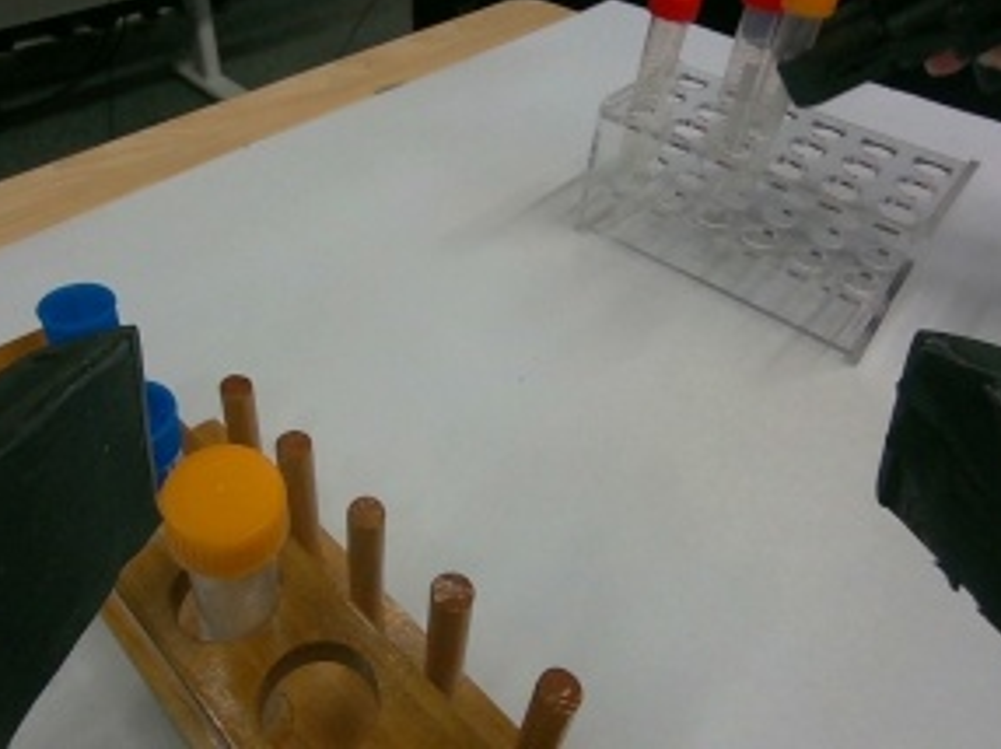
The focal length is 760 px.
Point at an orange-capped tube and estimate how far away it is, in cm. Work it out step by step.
Pixel: (218, 502)
Edges: (166, 542), (285, 542)
Span in the image = 285 - 166 = 119 px
True span: about 1.9 cm
Distance = focal length * true span / span in the image = 760 * 1.9 / 119 = 12.1 cm
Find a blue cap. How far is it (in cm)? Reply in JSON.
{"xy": [75, 306], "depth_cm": 16.8}
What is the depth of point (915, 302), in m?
0.377
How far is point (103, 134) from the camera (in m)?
1.716
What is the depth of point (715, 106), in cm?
37.7
